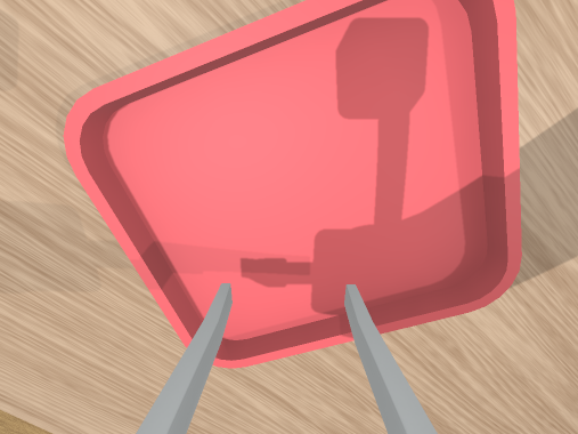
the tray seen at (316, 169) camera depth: 6.1in
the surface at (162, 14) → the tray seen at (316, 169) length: 4.2in
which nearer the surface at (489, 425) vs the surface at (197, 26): the surface at (197, 26)
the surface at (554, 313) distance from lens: 7.7in
